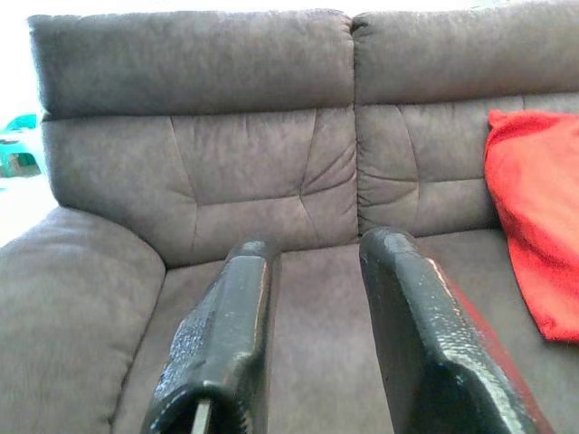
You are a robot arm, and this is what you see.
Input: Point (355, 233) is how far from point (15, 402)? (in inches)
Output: Approximately 26.1 inches
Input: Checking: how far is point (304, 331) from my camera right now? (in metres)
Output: Approximately 0.539 metres
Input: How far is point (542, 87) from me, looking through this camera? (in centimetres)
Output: Approximately 88.7 centimetres
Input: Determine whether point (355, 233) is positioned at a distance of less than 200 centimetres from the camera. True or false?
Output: True
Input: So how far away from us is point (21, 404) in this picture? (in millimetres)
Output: Approximately 358 millimetres
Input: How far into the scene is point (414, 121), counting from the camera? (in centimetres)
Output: Approximately 84.7 centimetres
